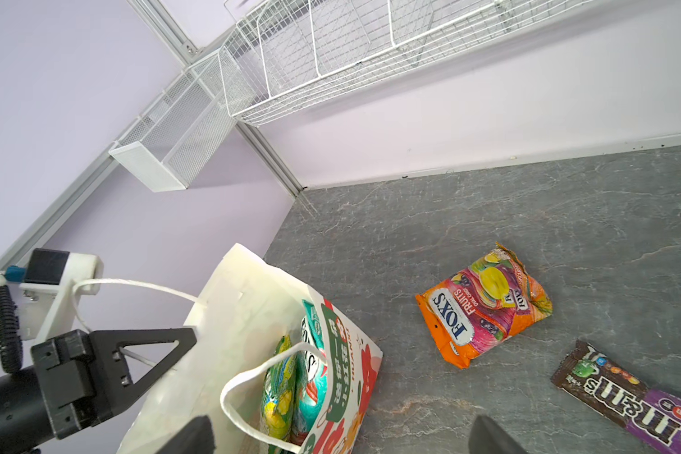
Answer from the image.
Question: Sliding the purple packet at (x=667, y=421) straight sideways in the image until it meets the green snack packet at (x=276, y=404), which direction would it travel: right or left?
Answer: left

Question: If grasping right here misses the green snack packet at (x=276, y=404), was the gripper too far to the right or left in the camera view?
Answer: right

